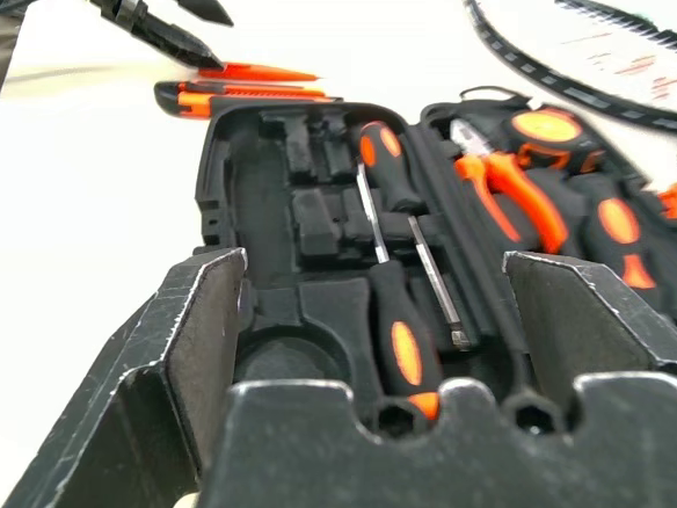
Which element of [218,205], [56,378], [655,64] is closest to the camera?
[56,378]

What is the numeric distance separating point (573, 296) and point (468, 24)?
22.14 inches

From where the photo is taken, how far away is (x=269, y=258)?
0.26 meters

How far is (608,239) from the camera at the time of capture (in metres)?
0.26

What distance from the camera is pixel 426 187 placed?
0.29 metres

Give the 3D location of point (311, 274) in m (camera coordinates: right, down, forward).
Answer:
(-0.015, 0.011, 0.249)

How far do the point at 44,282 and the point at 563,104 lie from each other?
0.44m

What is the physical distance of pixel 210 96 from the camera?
0.35 meters

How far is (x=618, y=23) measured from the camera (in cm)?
55.6

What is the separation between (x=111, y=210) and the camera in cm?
27.9

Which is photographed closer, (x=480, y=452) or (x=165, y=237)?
(x=480, y=452)

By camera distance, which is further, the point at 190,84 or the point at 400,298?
the point at 190,84

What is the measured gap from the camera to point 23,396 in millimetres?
199

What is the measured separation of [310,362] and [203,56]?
29.0 cm

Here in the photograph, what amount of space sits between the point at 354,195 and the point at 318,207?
29 mm

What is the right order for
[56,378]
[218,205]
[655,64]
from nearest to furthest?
1. [56,378]
2. [218,205]
3. [655,64]

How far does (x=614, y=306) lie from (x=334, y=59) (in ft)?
1.42

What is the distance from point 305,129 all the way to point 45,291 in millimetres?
185

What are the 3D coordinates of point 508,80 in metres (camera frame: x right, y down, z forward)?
(0.169, -0.172, 0.451)

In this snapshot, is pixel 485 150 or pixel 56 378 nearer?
pixel 56 378

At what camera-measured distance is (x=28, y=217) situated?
26.9cm

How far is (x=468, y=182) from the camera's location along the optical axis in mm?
288

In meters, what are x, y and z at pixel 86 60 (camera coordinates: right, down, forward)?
(-0.219, -0.168, 0.399)
